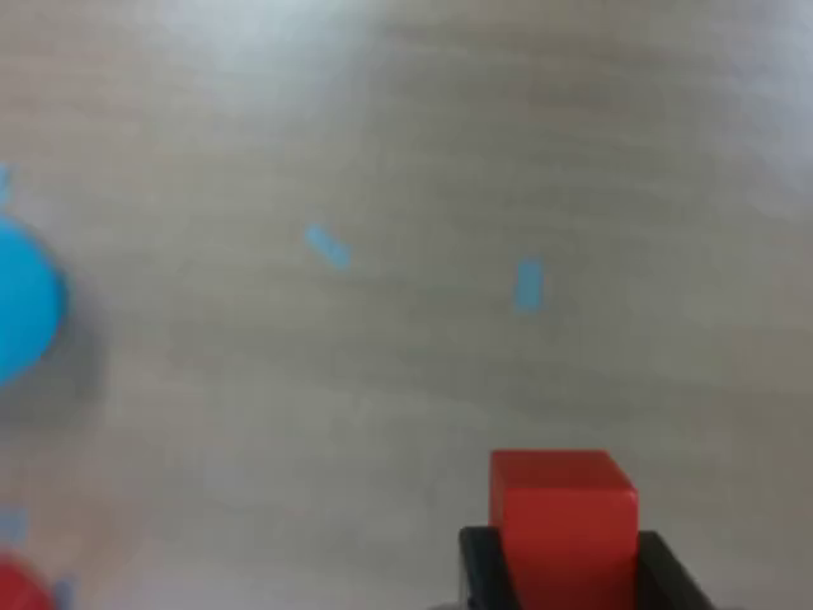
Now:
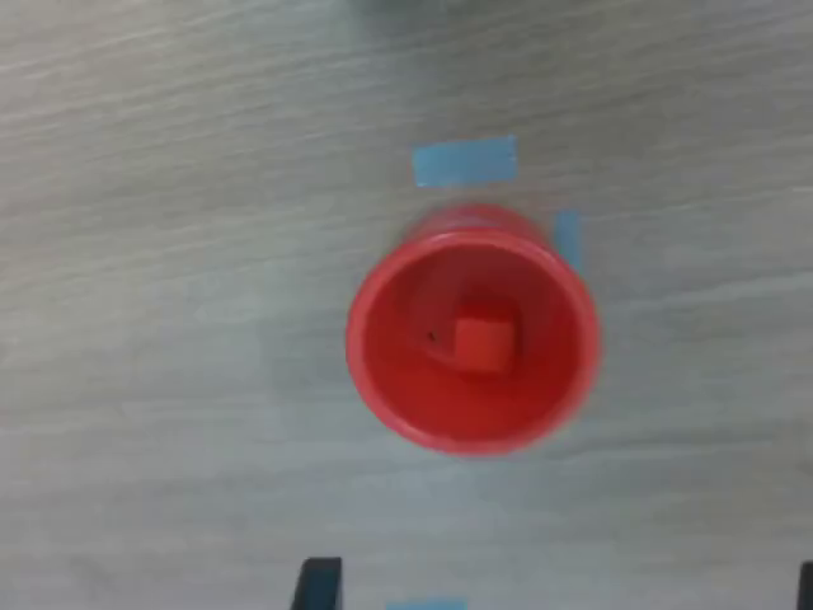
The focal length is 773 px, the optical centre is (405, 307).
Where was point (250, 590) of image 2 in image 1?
out of view
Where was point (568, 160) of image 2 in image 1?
[63, 548]
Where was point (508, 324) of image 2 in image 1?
out of view
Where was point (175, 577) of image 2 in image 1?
out of view
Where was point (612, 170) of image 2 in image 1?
[99, 565]
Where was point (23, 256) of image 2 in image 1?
out of view
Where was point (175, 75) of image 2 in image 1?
out of view
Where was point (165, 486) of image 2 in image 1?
out of view
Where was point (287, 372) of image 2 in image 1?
out of view
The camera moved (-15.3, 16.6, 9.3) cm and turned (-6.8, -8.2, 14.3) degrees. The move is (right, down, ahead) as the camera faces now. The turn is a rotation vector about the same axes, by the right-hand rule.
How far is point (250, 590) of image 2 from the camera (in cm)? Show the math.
In image 1: out of view, so can't triangulate
Estimated depth ~ 44.7 cm
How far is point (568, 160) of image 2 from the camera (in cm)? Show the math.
In image 1: (63, 548)
Lens distortion: small
With the camera's turn undone = (63, 548) rotated by (6.8, 8.2, -14.3) degrees = (249, 500)
Shift in y = 500 - 160 = 340 px
Pixels from centre = 500 - 307 = 193 px
Depth = (focal length * move down - pixels from centre * move ahead) / shift = (773 * 16.6 - 193 * 9.3) / 340 = (12831.8 - 1794.9) / 340 = 11036.9 / 340 = 32.5 cm
